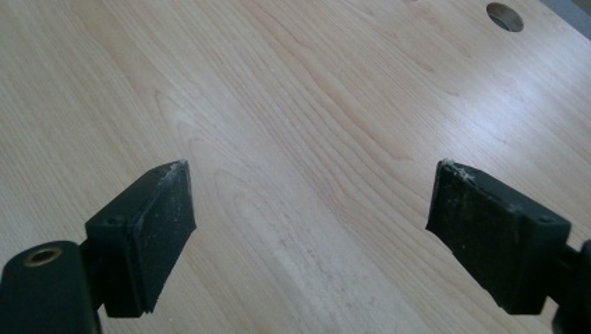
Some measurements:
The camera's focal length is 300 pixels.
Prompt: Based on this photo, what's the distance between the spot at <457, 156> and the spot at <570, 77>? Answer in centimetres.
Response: about 22.2 centimetres

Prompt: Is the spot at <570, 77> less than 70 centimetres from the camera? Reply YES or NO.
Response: YES

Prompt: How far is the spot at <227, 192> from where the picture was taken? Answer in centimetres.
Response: about 21.6 centimetres

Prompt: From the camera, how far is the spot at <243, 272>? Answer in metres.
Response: about 0.195 metres

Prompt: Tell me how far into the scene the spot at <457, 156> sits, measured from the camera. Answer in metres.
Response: about 0.271 metres

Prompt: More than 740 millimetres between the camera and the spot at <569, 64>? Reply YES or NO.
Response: NO

